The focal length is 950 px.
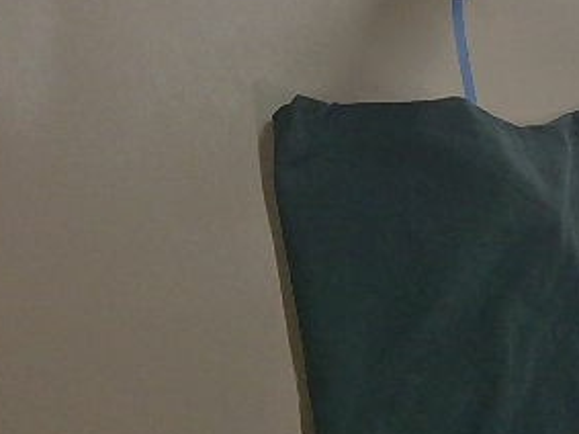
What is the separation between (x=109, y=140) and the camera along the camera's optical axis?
53.5 cm

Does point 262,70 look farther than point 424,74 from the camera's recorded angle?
No

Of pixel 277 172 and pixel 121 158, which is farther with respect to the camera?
pixel 277 172

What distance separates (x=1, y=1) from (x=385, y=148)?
0.814ft

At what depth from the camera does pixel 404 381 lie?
55.6cm

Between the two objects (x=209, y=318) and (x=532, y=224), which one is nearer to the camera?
(x=209, y=318)

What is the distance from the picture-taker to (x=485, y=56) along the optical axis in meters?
0.699

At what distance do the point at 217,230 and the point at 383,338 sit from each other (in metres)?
0.115

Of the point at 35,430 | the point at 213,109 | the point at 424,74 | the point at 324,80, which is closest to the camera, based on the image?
the point at 35,430

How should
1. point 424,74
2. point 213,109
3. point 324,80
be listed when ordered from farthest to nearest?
point 424,74 > point 324,80 > point 213,109

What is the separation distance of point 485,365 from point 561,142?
8.17 inches

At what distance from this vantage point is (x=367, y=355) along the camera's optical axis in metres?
0.555

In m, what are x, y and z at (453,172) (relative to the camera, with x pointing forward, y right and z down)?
(0.595, 0.103, -0.028)

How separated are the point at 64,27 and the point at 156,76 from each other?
0.058 metres

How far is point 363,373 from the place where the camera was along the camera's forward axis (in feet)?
1.803

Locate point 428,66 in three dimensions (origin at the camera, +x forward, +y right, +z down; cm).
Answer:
(66.7, 9.9, -10.7)

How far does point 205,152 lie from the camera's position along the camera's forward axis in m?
0.559

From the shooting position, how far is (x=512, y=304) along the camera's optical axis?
59.2 centimetres

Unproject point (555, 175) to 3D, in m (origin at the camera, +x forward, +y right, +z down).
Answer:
(0.682, 0.194, -0.030)

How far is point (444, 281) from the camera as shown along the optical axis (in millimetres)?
577

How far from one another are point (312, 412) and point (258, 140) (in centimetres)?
16.4

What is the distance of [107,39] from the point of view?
21.94 inches

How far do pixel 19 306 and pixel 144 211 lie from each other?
8.4 cm
